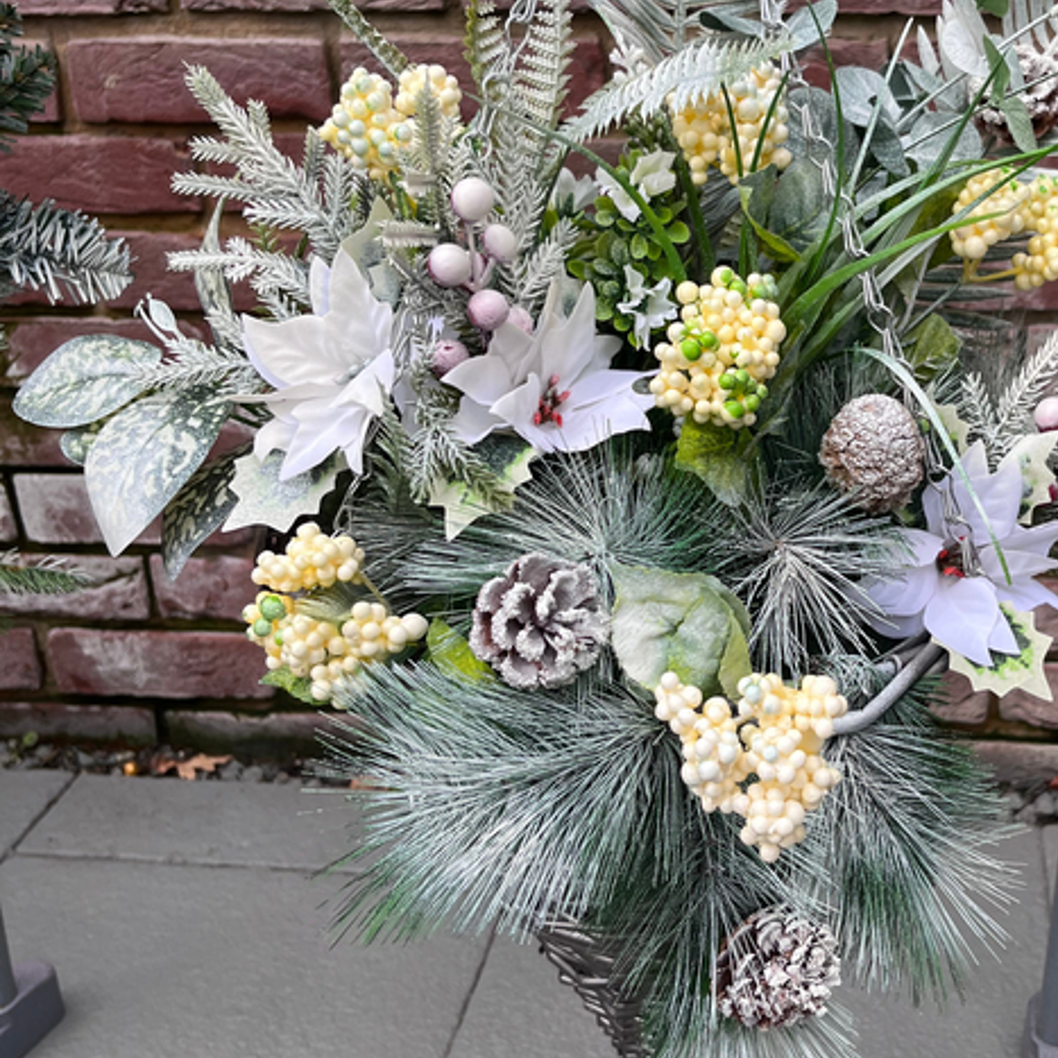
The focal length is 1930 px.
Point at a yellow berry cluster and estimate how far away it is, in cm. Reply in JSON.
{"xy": [757, 753], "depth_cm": 85.5}
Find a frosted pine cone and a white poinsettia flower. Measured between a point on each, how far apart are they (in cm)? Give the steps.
Frosted pine cone: at (540, 621), depth ≈ 89.2 cm
White poinsettia flower: at (325, 370), depth ≈ 94.3 cm
Gap across the image ≈ 15.8 cm
Depth gap = 94.3 − 89.2 = 5.1 cm
Straight-line distance = √(gap across the image² + depth gap²) = √(15.8² + 5.1²) = 16.6 cm
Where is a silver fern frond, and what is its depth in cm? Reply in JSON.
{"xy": [676, 82], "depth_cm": 89.3}
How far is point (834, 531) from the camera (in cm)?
93.9
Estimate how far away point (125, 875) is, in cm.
189.8
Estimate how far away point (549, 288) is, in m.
0.952
